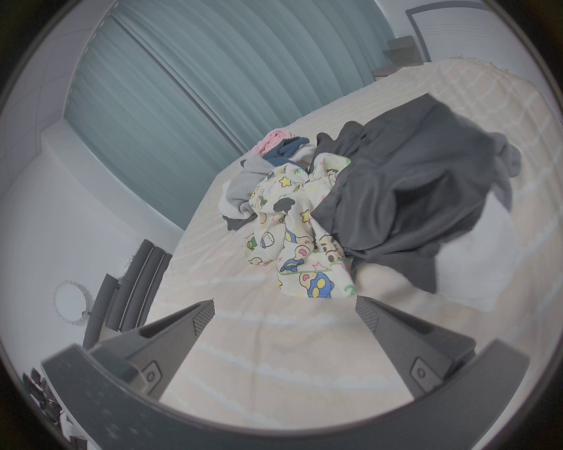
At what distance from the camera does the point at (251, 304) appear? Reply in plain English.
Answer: It's about 25.2 cm away.
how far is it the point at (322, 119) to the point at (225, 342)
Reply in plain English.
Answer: 89.9 cm
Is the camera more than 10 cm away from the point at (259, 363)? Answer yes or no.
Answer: Yes
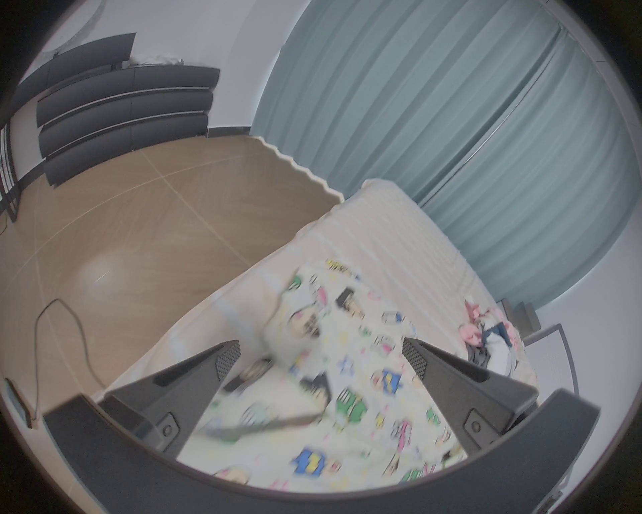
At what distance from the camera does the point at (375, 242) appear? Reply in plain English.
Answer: It's about 43.9 cm away.
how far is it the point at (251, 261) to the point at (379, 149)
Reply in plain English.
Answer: 114.2 cm
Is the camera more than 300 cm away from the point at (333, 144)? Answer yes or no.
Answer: No
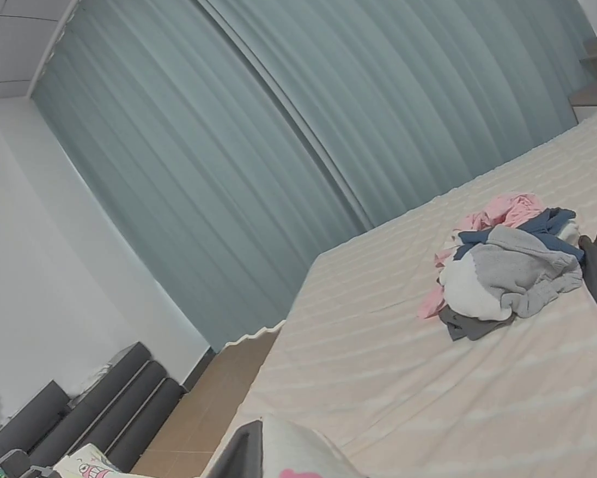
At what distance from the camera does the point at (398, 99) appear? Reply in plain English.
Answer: It's about 133.4 cm away.
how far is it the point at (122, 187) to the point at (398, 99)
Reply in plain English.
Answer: 190.3 cm
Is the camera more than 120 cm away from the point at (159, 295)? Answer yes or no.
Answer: Yes
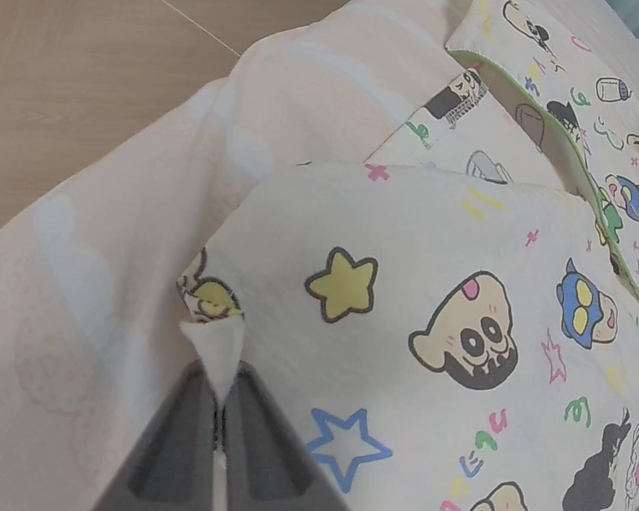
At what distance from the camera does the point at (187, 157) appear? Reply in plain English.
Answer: It's about 11.9 cm away.
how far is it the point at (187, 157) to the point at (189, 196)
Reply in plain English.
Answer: 1.7 cm
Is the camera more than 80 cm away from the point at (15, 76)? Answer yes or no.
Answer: No
